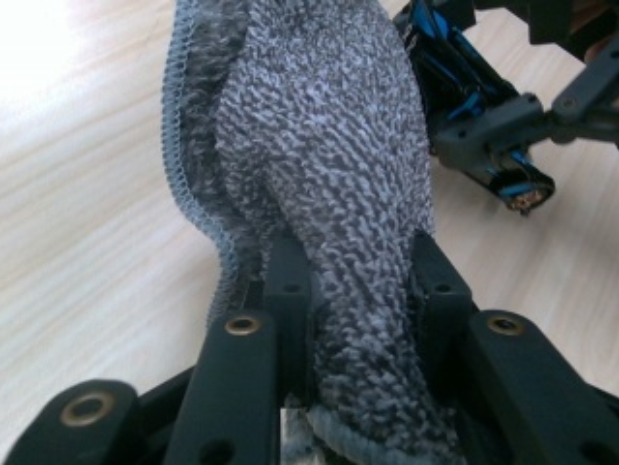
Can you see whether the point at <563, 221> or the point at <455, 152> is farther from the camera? the point at <563, 221>
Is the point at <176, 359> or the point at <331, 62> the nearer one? the point at <331, 62>
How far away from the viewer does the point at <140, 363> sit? 17.7 centimeters
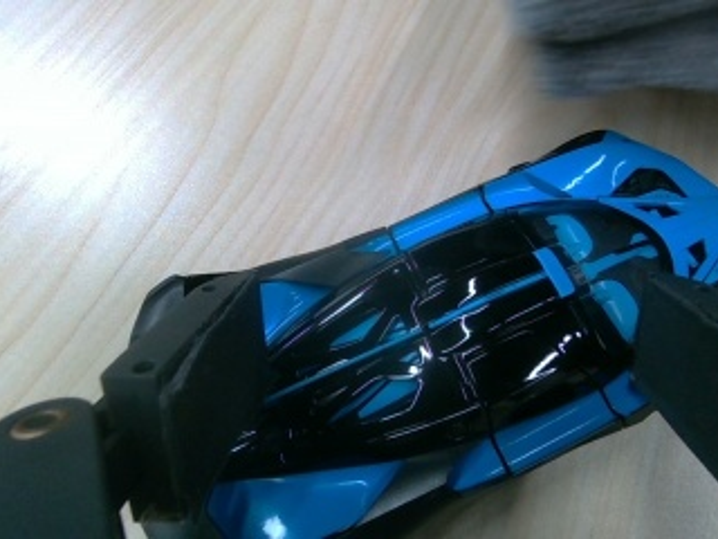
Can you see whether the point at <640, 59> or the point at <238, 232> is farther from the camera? the point at <238, 232>
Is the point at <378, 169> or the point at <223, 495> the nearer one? the point at <223, 495>
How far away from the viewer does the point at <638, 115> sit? 15.4 centimeters
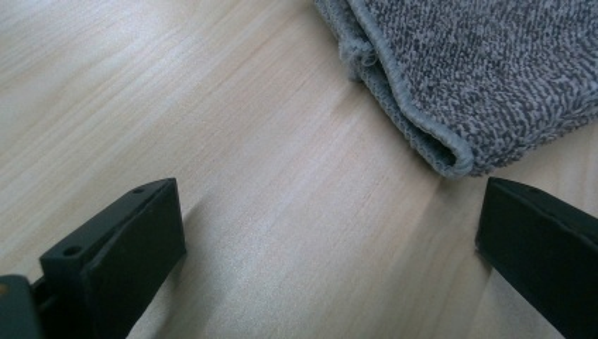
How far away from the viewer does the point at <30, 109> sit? 12.4 centimeters
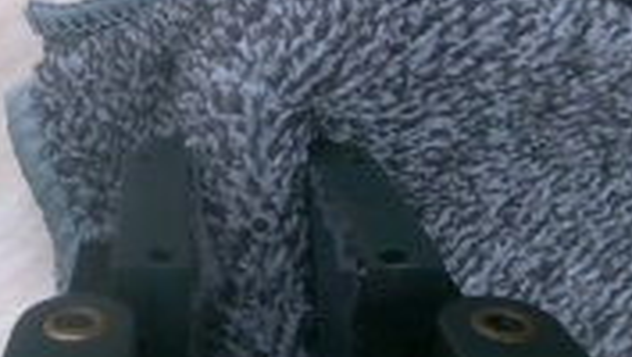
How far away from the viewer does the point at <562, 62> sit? 11.0 centimeters
